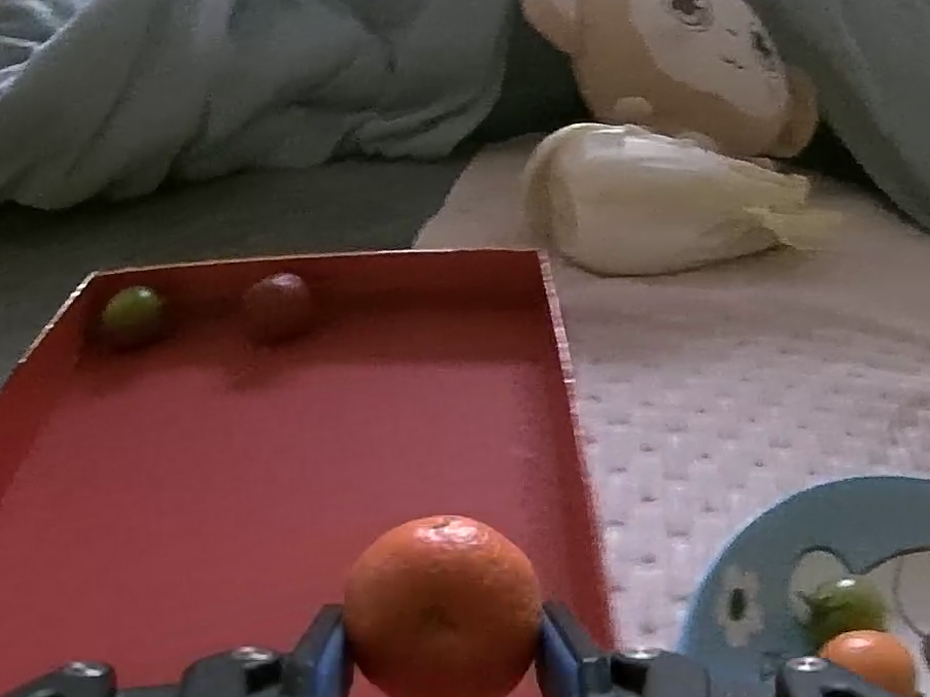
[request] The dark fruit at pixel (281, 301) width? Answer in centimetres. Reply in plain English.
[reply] The true width of the dark fruit at pixel (281, 301) is 3.4cm.
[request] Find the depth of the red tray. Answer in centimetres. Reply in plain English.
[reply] From where the picture was taken, the red tray is about 28.5cm away.
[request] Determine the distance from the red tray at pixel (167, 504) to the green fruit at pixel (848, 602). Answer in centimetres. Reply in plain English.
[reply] distance from the red tray at pixel (167, 504) to the green fruit at pixel (848, 602) is roughly 25.0cm
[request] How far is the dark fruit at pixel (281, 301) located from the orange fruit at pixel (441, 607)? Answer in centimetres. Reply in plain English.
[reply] A string stretched from the dark fruit at pixel (281, 301) to the orange fruit at pixel (441, 607) would measure 25.1cm.
